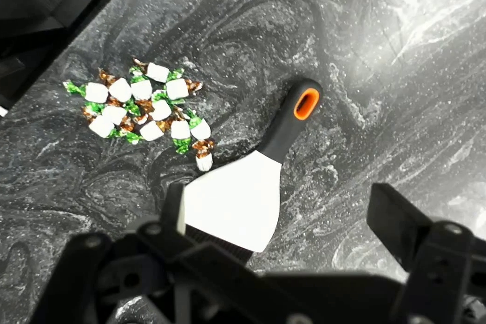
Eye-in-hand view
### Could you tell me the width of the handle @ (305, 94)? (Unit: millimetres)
I'd put it at 34 mm.

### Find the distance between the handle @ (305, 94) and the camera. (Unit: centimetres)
37.8 cm, roughly.

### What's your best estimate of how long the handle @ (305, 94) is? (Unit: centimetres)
It's 9.8 cm long.

